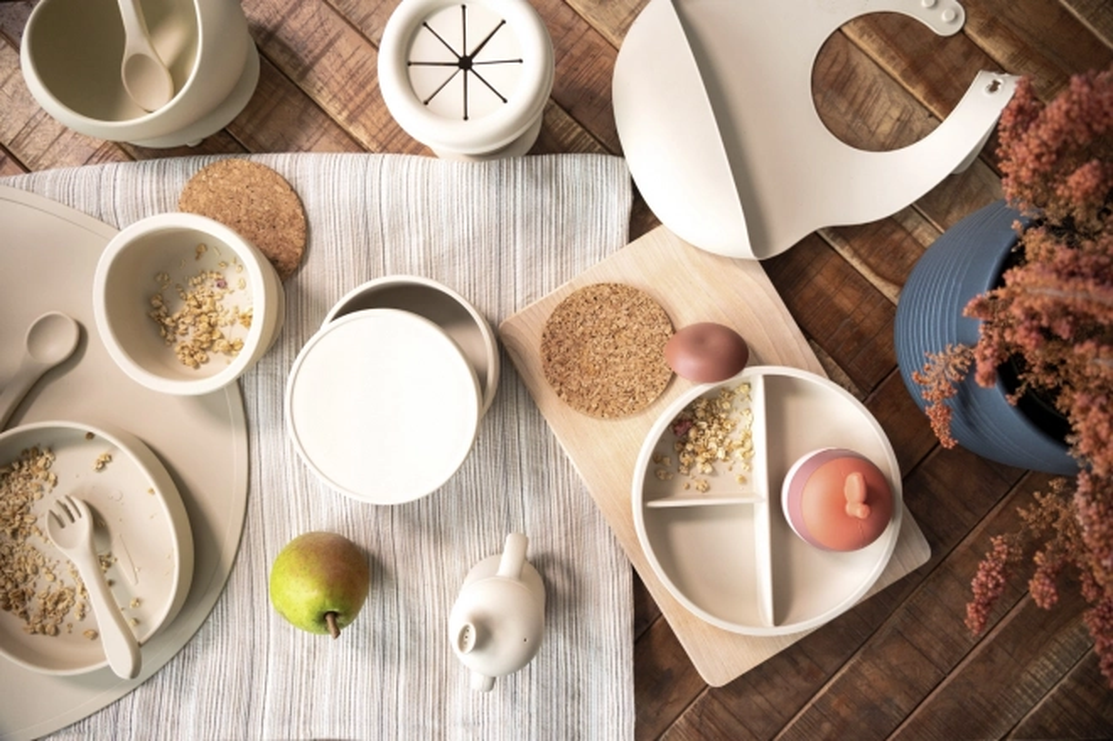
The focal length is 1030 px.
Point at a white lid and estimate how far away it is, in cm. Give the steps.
Position in the image: (381, 405)
Opposite edges: (317, 333), (447, 480)
Apparent size = √((447 − 317)² + (480 − 333)²) = 196 px
Physical size ≈ 12.6 cm
Depth = focal length × physical size / apparent size = 1030 × 12.6 / 196 = 66.2 cm
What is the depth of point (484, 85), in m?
0.659
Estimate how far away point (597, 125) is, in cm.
75.9
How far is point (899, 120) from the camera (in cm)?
74.4
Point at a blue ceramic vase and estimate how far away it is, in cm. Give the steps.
Position in the image: (948, 323)
Opposite edges: (945, 235), (1009, 465)
Apparent size = √((1009 − 945)² + (465 − 235)²) = 239 px
Physical size ≈ 14.4 cm
Depth = focal length × physical size / apparent size = 1030 × 14.4 / 239 = 62.1 cm
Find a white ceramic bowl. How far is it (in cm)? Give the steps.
Position in the image: (181, 265)
Opposite edges: (93, 287), (284, 313)
Apparent size = √((284 − 93)² + (313 − 287)²) = 193 px
Physical size ≈ 13.1 cm
Depth = focal length × physical size / apparent size = 1030 × 13.1 / 193 = 69.9 cm
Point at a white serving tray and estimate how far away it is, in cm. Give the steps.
Position in the image: (751, 522)
Opposite edges: (714, 623), (818, 377)
Apparent size = √((818 − 714)² + (623 − 377)²) = 267 px
Physical size ≈ 18.3 cm
Depth = focal length × physical size / apparent size = 1030 × 18.3 / 267 = 70.6 cm
